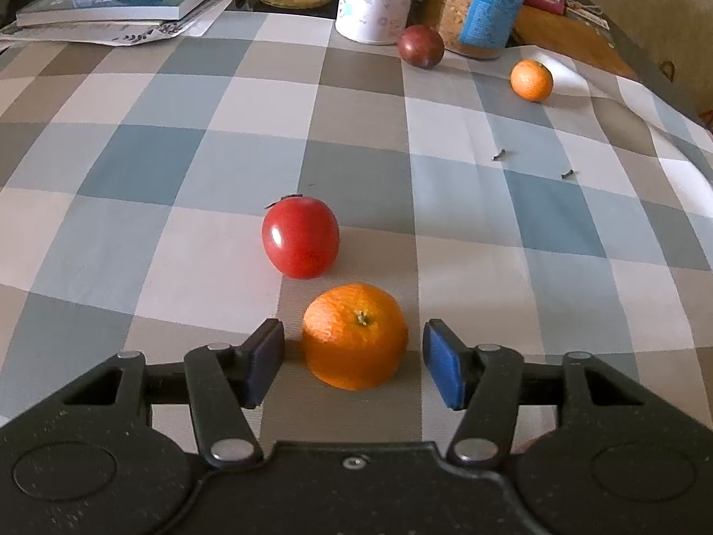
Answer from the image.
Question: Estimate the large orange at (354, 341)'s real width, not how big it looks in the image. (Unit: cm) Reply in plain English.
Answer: The estimated width of the large orange at (354, 341) is 3.9 cm.

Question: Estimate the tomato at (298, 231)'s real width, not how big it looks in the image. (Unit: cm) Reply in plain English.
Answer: The estimated width of the tomato at (298, 231) is 3.4 cm.

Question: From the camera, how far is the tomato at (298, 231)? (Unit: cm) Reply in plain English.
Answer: The tomato at (298, 231) appears at a camera distance of 17.3 cm.

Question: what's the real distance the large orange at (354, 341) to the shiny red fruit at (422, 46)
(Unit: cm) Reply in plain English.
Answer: A straight line from the large orange at (354, 341) to the shiny red fruit at (422, 46) would be 26.0 cm long.

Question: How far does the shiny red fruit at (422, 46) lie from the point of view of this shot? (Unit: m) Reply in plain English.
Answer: The camera sees the shiny red fruit at (422, 46) at a depth of 0.309 m.

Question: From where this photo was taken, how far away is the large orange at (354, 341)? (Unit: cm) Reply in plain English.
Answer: The large orange at (354, 341) appears at a camera distance of 13.8 cm.

